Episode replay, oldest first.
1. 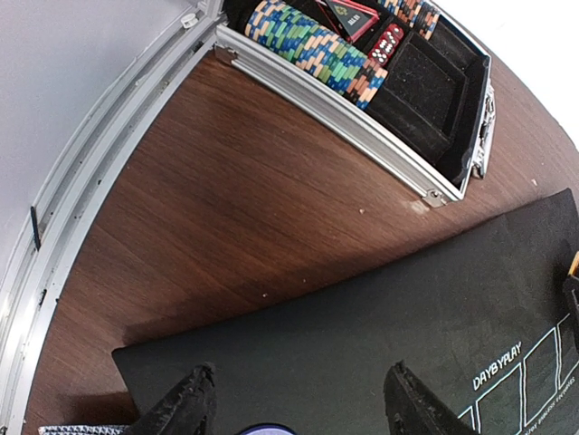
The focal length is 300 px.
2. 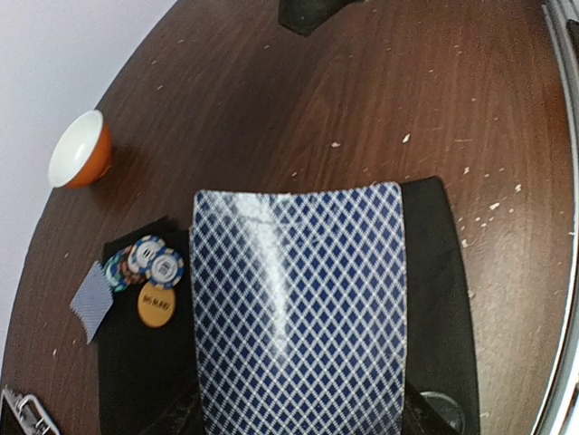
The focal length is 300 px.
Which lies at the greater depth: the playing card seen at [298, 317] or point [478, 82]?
Point [478, 82] is further.
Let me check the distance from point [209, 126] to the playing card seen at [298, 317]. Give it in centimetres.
Close to 31.4cm.
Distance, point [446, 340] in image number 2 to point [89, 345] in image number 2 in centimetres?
The distance is about 37.9cm.
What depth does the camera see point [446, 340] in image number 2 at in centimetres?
Roughly 20.1cm.
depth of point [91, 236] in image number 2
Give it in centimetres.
33.7cm, roughly.
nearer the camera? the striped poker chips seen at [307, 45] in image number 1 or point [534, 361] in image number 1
It's the striped poker chips seen at [307, 45] in image number 1.
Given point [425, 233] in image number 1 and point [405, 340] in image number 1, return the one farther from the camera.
That would be point [425, 233] in image number 1.
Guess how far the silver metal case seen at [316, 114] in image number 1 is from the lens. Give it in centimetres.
Estimated at 20.1cm.
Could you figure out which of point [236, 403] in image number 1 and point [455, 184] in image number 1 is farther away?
Point [455, 184] in image number 1 is farther.
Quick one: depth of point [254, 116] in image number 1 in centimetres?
19.5cm.
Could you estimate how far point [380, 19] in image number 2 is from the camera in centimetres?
Its depth is about 33.3cm.
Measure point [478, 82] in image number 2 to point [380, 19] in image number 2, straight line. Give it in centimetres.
It's about 16.1cm.
